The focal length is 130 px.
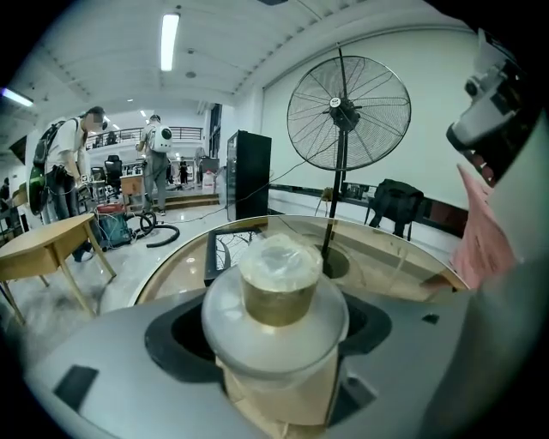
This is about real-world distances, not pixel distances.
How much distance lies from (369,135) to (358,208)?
0.838 m

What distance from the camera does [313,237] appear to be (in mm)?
450

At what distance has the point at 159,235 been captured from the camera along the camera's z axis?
1.177 m

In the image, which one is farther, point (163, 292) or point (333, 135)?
point (333, 135)

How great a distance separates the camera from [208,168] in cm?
321.7

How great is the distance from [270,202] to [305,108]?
1622 millimetres

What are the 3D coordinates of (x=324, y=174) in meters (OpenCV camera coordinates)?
(0.652, -0.600, 1.574)

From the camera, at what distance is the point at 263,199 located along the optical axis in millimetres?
1533

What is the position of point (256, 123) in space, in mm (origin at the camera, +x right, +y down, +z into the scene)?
(-384, -1991, 2288)

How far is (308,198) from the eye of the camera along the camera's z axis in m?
1.605

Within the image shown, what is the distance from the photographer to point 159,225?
4.485 feet

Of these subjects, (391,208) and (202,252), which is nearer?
(202,252)

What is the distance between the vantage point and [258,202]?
4.946 feet

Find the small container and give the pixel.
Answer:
(279, 287)

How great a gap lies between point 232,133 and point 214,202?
6.692 ft

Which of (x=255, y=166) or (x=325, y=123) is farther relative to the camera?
(x=255, y=166)

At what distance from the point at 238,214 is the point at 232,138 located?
871mm

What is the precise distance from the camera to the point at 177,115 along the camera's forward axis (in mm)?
5259
